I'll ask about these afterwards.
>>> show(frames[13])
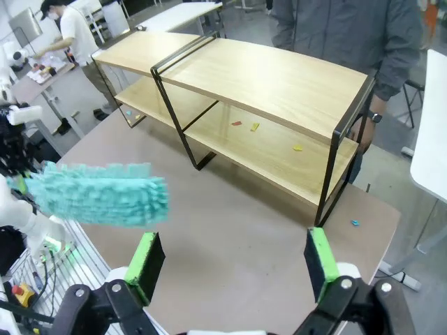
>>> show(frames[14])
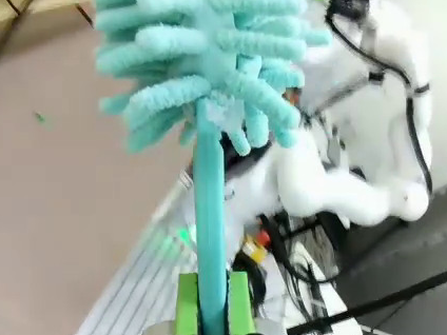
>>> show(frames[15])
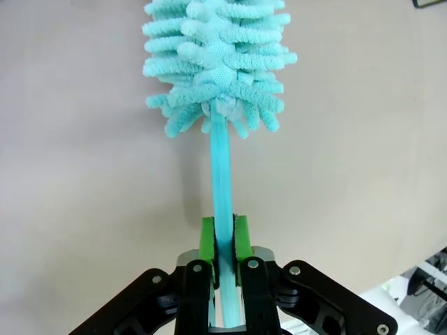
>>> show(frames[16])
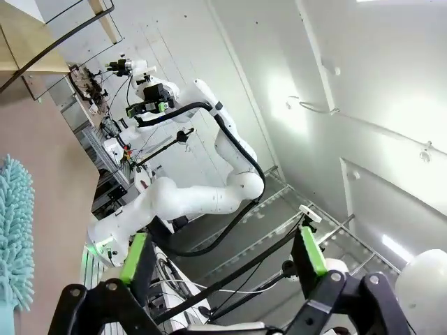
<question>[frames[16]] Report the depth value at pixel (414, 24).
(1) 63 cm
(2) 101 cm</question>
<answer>2</answer>
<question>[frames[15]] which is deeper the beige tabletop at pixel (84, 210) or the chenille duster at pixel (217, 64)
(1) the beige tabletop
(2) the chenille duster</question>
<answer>1</answer>
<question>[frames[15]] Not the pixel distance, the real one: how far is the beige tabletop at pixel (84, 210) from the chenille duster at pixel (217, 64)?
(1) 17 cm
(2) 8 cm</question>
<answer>1</answer>
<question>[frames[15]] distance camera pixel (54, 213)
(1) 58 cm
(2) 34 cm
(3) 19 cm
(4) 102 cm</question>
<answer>3</answer>
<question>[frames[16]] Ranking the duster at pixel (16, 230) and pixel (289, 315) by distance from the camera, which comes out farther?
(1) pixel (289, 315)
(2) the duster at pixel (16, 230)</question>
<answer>1</answer>
